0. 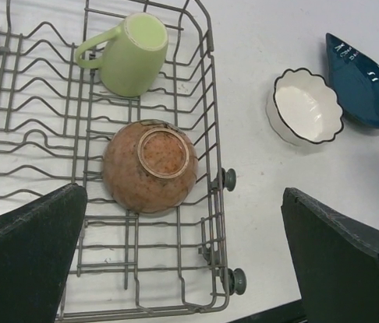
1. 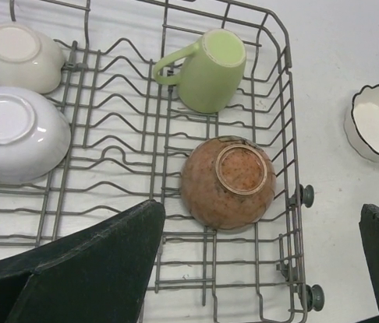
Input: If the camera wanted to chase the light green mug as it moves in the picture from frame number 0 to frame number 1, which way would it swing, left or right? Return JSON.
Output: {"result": "right"}
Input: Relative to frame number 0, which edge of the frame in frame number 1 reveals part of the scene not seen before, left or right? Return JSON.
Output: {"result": "left"}
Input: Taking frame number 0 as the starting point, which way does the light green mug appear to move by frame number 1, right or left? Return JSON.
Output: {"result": "right"}
